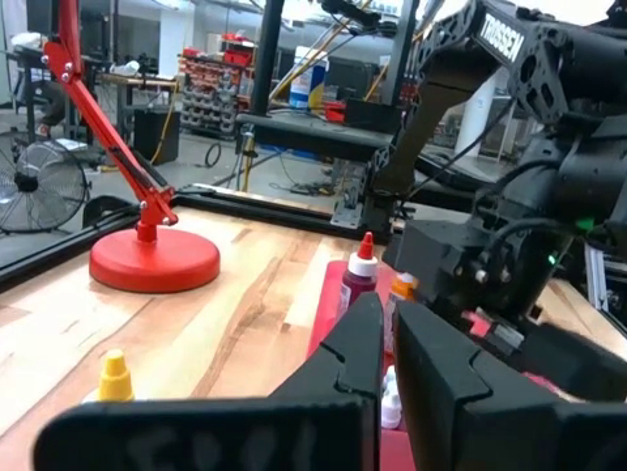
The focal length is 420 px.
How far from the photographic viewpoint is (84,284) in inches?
20.15

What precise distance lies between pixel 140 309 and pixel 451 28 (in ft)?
1.514

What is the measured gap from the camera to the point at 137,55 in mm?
4360

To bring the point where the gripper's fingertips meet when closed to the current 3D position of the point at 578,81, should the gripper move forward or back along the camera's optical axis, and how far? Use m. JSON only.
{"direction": "forward", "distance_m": 0.116}

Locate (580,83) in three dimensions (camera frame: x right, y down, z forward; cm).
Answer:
(15.0, -8.6, 22.3)

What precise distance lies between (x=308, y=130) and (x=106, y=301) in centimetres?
81.0

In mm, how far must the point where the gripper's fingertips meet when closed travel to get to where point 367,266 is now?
323

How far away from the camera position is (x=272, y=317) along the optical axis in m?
0.503

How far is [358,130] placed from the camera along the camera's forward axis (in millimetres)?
1280

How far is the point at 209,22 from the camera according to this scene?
14.438ft

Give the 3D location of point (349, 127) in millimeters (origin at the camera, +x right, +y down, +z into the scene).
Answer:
(115, -338, 1327)

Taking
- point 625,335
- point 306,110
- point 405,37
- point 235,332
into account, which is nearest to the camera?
point 235,332

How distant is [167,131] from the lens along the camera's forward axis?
4089 millimetres

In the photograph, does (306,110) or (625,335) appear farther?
(306,110)

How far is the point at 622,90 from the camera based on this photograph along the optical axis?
0.707 feet

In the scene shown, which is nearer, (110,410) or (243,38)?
(110,410)

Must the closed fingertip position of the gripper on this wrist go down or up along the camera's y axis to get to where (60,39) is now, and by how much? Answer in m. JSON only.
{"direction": "up", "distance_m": 0.267}

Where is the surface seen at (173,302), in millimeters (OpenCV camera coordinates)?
(-160, 78, 504)

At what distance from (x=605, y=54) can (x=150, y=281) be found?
47.9 centimetres

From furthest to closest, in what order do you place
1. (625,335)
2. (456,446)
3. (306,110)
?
(306,110), (625,335), (456,446)

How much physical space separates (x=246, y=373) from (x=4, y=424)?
0.176 meters

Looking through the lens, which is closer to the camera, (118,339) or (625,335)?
(118,339)

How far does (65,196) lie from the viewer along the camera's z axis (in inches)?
84.99

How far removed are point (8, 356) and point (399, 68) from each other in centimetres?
114.1

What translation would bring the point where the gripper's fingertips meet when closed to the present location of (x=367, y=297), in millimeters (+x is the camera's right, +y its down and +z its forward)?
(-8, -6, -10)

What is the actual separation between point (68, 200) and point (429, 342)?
242.5cm

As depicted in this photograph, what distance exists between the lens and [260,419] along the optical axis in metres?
0.034
